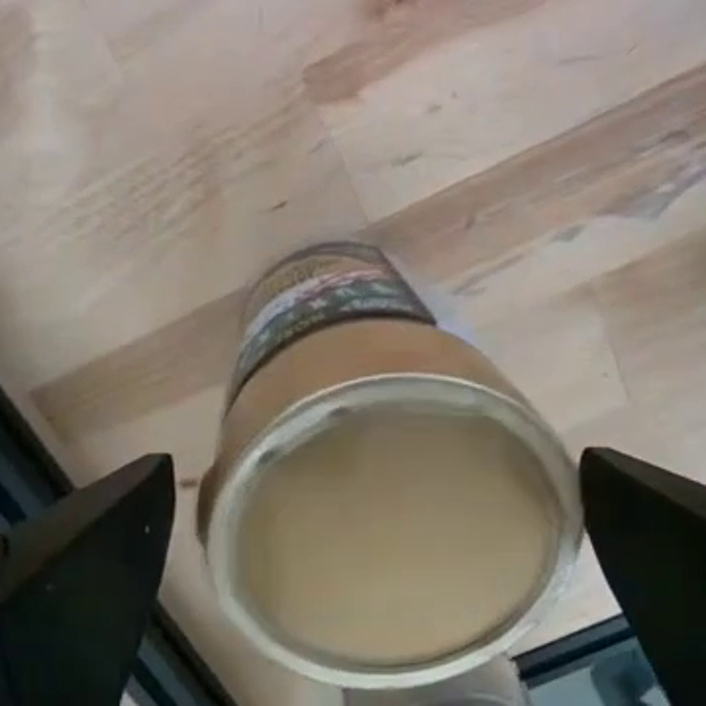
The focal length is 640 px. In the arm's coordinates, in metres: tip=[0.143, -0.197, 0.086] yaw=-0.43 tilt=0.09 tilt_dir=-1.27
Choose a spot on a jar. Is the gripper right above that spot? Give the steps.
Jar: at (379, 489)
Where the gripper would land: (371, 470)
Error right in the picture: about -0.001 m
Error up in the picture: about 0.005 m (measured in the arm's xy plane; from this camera angle, the point appears below the landing spot)
Picture right, in the arm's axes = (cos(yaw), sin(yaw)) = (cos(-0.43), sin(-0.43)) = (0.909, -0.417)
Picture up, in the arm's axes = (-sin(yaw), cos(yaw)) = (0.417, 0.909)
Move = error right * picture right + error up * picture up = -0.001 * (0.909, -0.417) + 0.005 * (0.417, 0.909) = (0.001, 0.005) m
New position = tip + move = (0.143, -0.197) + (0.001, 0.005) = (0.144, -0.192) m
Length of the move = sqrt(0.001^2 + 0.005^2) = 0.005 m
Lined up (within 0.02 m)? 0.005 < 0.02, so yes
